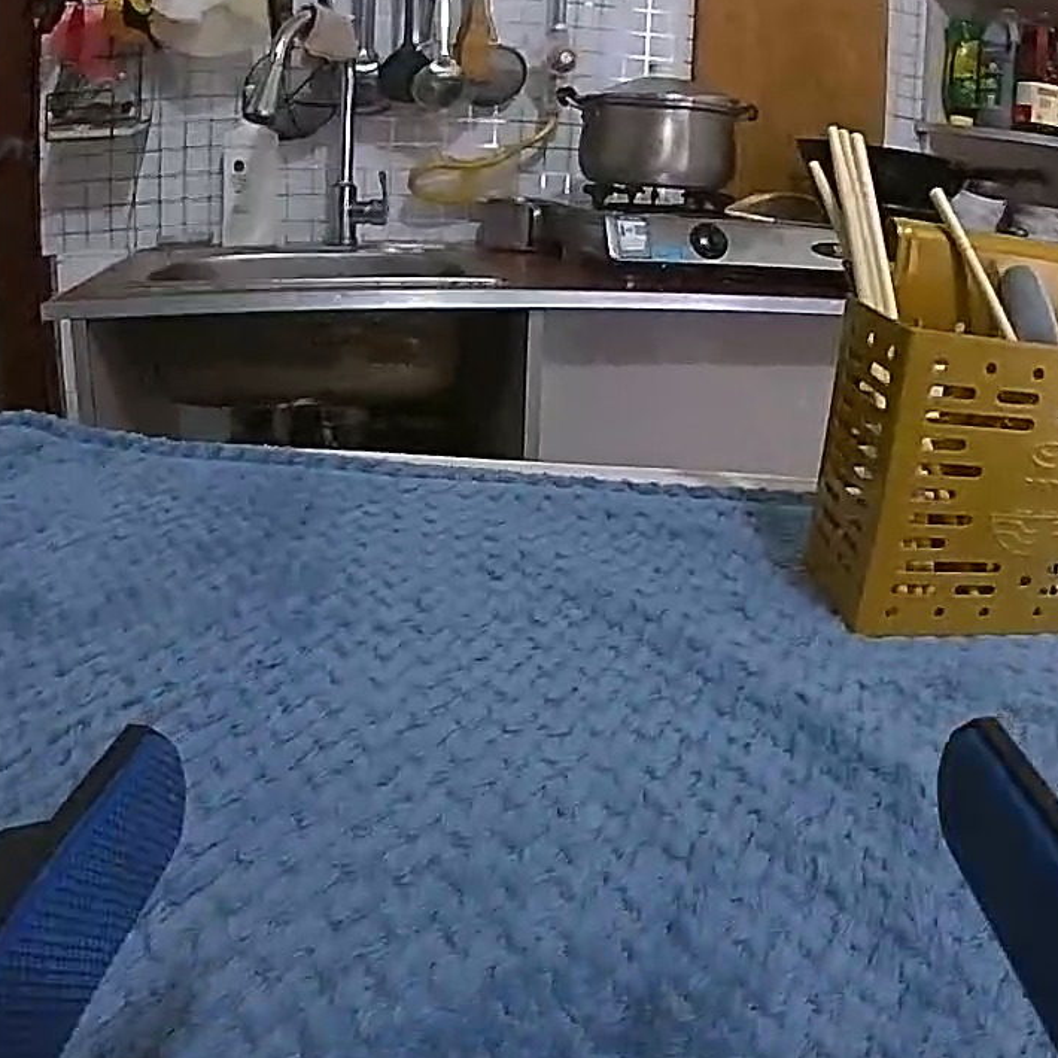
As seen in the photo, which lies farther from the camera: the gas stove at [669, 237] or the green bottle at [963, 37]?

the green bottle

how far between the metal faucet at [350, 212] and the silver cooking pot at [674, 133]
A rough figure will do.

around 21 inches

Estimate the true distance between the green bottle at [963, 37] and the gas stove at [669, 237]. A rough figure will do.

around 41 inches

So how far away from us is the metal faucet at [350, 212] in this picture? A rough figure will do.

around 57 inches

